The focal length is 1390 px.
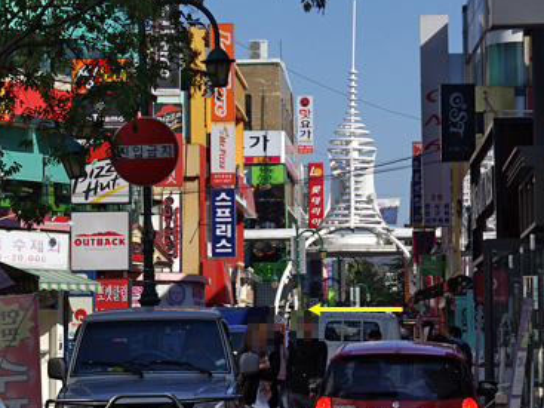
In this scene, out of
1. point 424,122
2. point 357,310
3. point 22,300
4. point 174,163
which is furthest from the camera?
point 424,122

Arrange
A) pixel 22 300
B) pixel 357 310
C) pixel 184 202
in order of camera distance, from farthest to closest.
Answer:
pixel 184 202
pixel 357 310
pixel 22 300

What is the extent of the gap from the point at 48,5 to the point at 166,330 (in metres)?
3.47

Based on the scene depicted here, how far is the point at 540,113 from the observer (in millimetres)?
26764

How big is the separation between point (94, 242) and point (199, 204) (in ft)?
136

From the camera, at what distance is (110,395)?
13057 millimetres

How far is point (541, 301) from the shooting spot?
2212cm

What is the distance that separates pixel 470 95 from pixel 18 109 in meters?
13.5

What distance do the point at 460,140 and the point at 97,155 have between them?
1662 cm

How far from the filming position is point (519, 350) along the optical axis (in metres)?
19.8

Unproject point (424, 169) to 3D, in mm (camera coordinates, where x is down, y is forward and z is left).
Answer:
(-1417, 57445, -6352)

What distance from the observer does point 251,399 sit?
15.6 meters

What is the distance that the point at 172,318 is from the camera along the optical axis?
14243 millimetres

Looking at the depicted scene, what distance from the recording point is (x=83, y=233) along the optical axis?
2653 cm

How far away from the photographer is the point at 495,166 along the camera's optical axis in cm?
3244

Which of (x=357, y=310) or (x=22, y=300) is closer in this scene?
(x=22, y=300)

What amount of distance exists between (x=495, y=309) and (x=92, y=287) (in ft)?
30.8

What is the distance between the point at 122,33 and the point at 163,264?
45.8 metres

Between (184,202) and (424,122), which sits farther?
(184,202)

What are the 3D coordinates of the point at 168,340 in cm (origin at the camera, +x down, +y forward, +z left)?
(138, 1414, 105)

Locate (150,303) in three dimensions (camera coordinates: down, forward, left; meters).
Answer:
(1.49, 20.92, 1.82)

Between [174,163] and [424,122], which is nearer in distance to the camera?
[174,163]

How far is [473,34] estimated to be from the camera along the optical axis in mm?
54447
